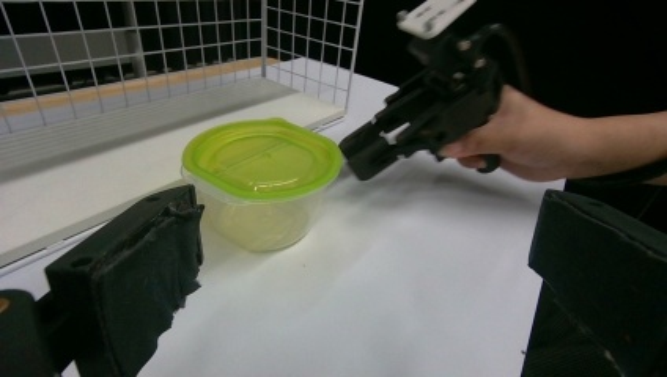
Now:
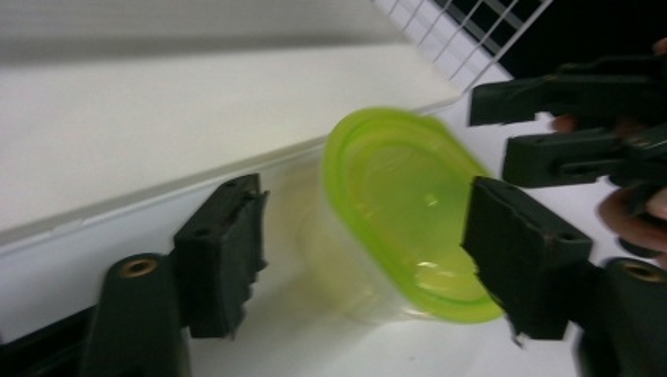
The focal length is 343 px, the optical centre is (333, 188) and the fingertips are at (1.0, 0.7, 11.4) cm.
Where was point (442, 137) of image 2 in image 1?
[281, 126]
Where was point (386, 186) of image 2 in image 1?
[234, 157]
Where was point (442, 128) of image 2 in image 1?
[281, 121]
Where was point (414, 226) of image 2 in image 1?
[255, 169]
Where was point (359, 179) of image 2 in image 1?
[213, 158]
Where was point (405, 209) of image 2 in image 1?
[247, 165]
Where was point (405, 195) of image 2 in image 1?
[248, 159]
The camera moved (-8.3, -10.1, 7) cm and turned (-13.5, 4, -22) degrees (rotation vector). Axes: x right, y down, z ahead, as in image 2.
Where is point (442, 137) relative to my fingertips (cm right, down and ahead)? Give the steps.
Same point in image 1: (281, 126)
Lens distortion: small
With the camera's turn undone = (281, 126) rotated by (13.5, -4, 22) degrees = (297, 16)
Shift in x = 297 - 442 = -145 px
Pixels from centre = 297 - 333 = -36 px
Depth = (focal length · move right - pixels from centre · move ahead) / shift = (343 · (-8.3) - (-36) · 7) / (-145) = (-2846.9 - (-252)) / (-145) = -2594.9 / (-145) = 17.9 cm
Right of the camera = (x - centre x) · depth / focal length = (442 - 333) · 17.9 / 343 = 5.7 cm
Down from the camera = (y - centre y) · depth / focal length = (137 - 188) · 17.9 / 343 = -2.7 cm
From the fingertips = (right, down, depth) - fingertips = (5.7, -2.7, 17.9) - (1.0, 0.7, 11.4) = (4.7, -3.4, 6.5) cm
Between the fingers? no
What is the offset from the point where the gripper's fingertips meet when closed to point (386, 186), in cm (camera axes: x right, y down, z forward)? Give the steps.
Same point in image 1: (234, 157)
Lens distortion: small
With the camera's turn undone = (234, 157) rotated by (13.5, -4, 22) degrees = (238, 29)
Shift in y = 29 - 186 = -157 px
Pixels from centre = 29 - 188 = -159 px
Depth = (focal length · move down - pixels from centre · move ahead) / shift = (343 · (-10.1) - (-159) · 7) / (-157) = (-3464.3 - (-1113)) / (-157) = -2351.3 / (-157) = 15.0 cm
Right of the camera = (x - centre x) · depth / focal length = (386 - 333) · 15.0 / 343 = 2.3 cm
Down from the camera = (y - centre y) · depth / focal length = (186 - 188) · 15.0 / 343 = -0.1 cm
From the fingertips = (right, down, depth) - fingertips = (2.3, -0.1, 15.0) - (1.0, 0.7, 11.4) = (1.3, -0.8, 3.6) cm
Between the fingers? no
